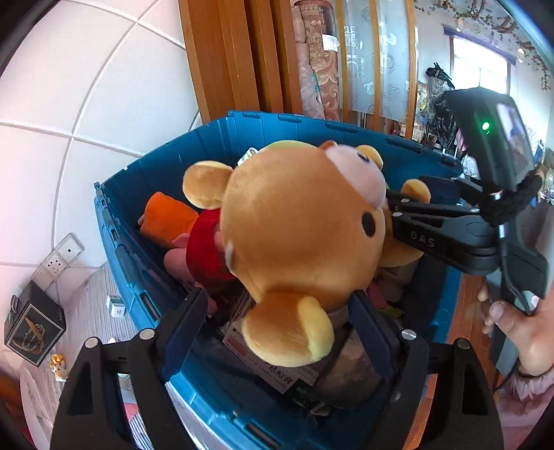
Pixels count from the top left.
Q1. Say the depth of pixel (394, 248). In inches, please.
A1. around 6.2 inches

Q2. At which pixel can you see a blue plastic crate, and how far away, in inches?
A2. (242, 132), 20.2 inches

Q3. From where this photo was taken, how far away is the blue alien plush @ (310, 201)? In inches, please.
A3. I can't spot any blue alien plush.

Q4. Give a pixel on an orange plush, and its distance along the optical axis in inches.
A4. (166, 218), 12.4 inches

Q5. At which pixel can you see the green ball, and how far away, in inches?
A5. I don't see the green ball anywhere in the frame.

